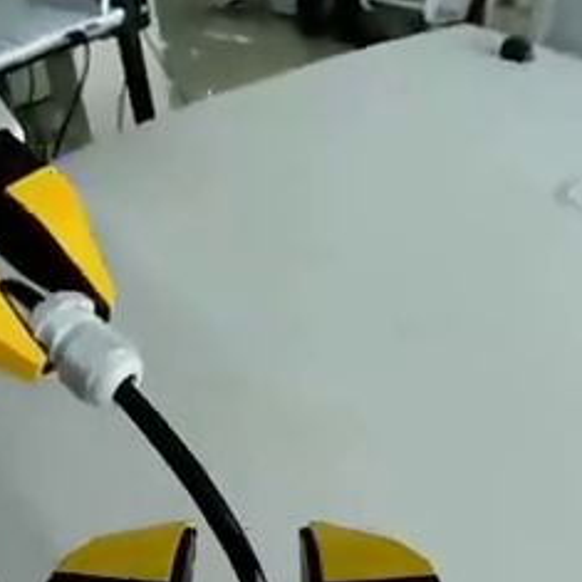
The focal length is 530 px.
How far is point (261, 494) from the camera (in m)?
0.259
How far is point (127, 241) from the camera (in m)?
0.443
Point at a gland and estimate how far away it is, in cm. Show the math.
Pixel: (80, 347)
Edge pixels: (56, 375), (109, 322)
Apparent span = sqrt((109 - 56)**2 + (375 - 322)**2) = 75 px
Actual span ~ 1.7 cm
Depth = focal length * actual span / apparent span = 530 * 1.7 / 75 = 12.0 cm
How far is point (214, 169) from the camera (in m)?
0.529
